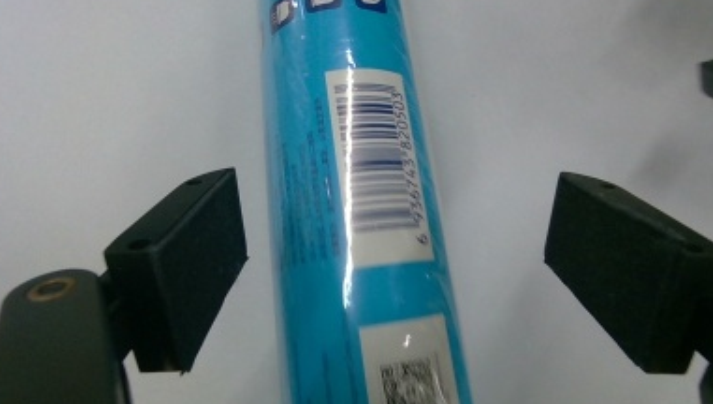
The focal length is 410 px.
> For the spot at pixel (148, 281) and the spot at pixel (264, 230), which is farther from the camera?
The farther one is the spot at pixel (264, 230).
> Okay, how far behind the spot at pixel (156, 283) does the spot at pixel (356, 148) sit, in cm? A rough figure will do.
About 5 centimeters.
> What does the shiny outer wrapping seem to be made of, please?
Clear plastic film
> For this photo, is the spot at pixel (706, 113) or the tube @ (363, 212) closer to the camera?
Should be the tube @ (363, 212).
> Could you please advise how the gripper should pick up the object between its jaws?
Close gently around its sides.
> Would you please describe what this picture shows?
A blue cylindrical package with a printed barcode and a square code lies on a pale surface between two black gripper jaws.
